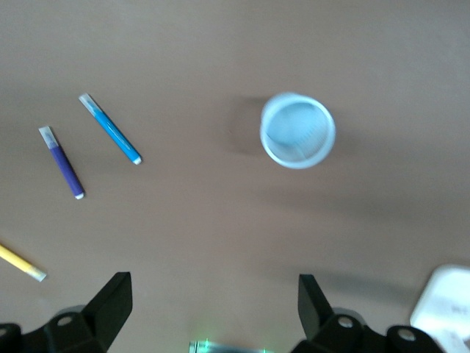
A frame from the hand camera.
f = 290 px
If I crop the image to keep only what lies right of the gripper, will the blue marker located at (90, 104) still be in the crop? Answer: no
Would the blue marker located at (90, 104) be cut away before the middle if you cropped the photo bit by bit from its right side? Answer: no
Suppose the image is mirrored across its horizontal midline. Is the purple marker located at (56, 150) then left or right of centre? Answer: left
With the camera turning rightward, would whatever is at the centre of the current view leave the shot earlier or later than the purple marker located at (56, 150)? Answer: later
